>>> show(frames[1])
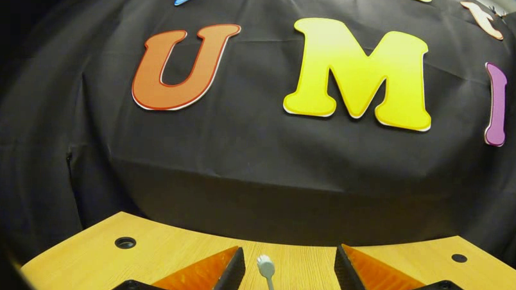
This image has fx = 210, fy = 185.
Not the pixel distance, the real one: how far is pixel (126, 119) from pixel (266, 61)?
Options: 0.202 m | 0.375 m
0.375 m
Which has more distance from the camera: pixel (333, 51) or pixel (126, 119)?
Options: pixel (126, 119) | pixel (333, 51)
pixel (126, 119)
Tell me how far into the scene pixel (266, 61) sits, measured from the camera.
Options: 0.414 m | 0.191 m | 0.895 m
0.414 m
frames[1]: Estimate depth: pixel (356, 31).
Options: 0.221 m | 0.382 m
0.382 m
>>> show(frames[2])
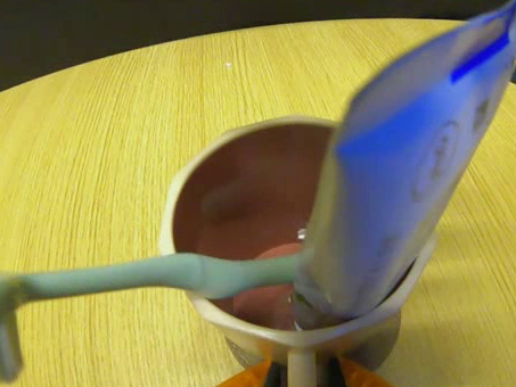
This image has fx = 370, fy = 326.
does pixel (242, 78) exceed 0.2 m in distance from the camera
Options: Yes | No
Yes
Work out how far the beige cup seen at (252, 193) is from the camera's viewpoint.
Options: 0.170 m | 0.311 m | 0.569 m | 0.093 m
0.170 m
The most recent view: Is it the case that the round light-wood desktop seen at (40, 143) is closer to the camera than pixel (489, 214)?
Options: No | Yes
No
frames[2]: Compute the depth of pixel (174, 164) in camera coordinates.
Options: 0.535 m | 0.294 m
0.294 m
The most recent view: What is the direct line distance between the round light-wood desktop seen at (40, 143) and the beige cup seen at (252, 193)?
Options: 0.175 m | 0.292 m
0.292 m
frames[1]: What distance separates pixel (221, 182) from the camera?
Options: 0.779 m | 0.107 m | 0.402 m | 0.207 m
0.402 m
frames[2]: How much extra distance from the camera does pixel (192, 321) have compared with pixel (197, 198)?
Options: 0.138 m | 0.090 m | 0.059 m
0.059 m
